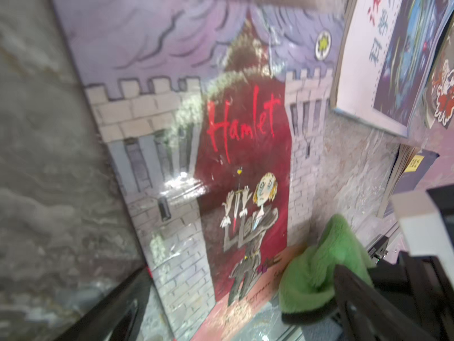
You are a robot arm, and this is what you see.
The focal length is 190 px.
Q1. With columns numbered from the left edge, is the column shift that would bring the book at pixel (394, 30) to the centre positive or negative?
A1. Negative.

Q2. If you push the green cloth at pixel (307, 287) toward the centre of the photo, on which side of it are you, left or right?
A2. Right.

